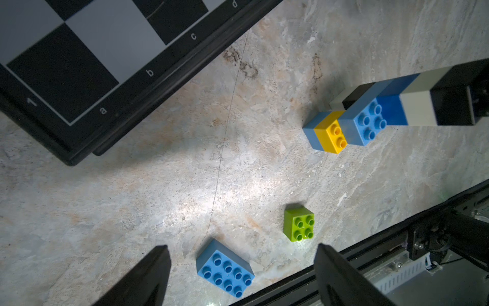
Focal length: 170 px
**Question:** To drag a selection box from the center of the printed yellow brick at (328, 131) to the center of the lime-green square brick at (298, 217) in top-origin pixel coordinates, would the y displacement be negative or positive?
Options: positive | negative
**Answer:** positive

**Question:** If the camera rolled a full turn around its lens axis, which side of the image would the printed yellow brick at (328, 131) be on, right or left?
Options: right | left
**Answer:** right

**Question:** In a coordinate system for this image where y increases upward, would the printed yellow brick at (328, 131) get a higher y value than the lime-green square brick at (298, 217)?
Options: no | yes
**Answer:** yes

